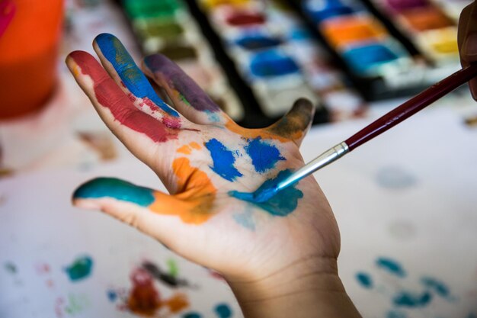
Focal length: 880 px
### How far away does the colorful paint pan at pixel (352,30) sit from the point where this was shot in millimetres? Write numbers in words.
four hundred three millimetres

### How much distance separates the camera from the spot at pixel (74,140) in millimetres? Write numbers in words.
three hundred forty-five millimetres

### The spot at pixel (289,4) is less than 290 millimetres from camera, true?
no

